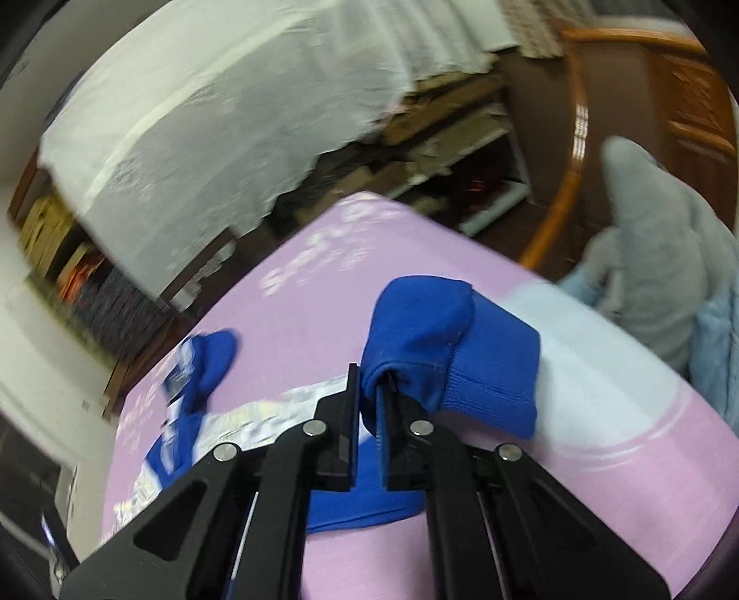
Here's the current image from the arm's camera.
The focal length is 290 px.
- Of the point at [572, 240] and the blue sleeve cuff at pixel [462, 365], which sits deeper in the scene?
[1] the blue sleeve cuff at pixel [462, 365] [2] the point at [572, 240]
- 2
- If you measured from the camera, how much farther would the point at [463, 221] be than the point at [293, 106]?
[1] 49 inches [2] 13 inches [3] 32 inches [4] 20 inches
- 4
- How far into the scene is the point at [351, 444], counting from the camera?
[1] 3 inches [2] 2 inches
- 1
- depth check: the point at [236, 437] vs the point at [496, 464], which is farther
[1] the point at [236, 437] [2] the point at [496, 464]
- 1
